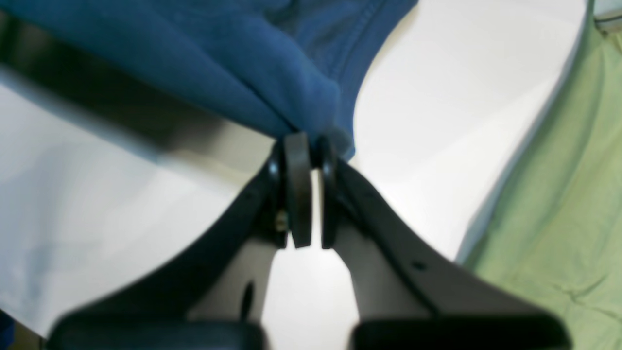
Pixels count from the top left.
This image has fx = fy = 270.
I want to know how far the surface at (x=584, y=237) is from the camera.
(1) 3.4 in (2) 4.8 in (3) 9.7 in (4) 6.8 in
3
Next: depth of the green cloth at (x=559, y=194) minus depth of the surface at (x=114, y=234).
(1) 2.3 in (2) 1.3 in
1
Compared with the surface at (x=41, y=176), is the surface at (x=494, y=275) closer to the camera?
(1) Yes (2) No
2
